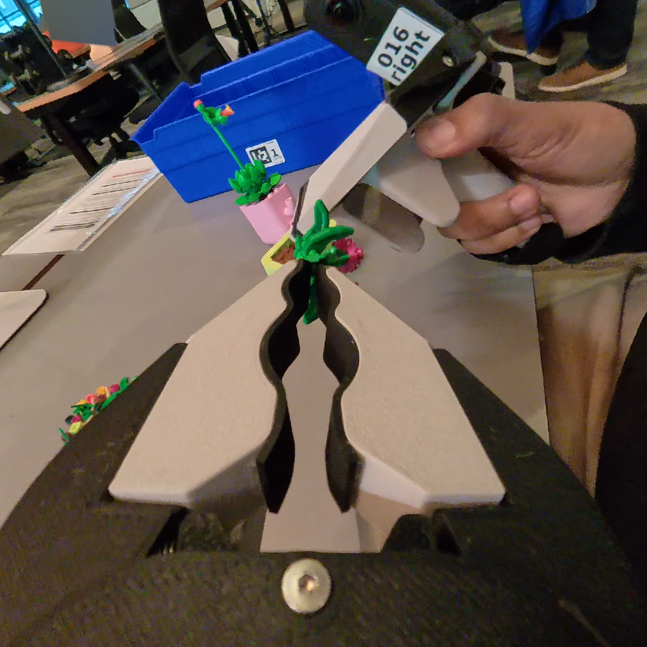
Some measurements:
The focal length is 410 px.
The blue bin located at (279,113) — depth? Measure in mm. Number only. 445
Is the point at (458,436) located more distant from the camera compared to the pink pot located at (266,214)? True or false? False.
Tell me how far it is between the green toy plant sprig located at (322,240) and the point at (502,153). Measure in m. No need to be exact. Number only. 0.12
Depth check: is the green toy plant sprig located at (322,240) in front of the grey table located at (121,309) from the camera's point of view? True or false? True.
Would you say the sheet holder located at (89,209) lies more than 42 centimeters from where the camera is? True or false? True.
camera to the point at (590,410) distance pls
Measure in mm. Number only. 240
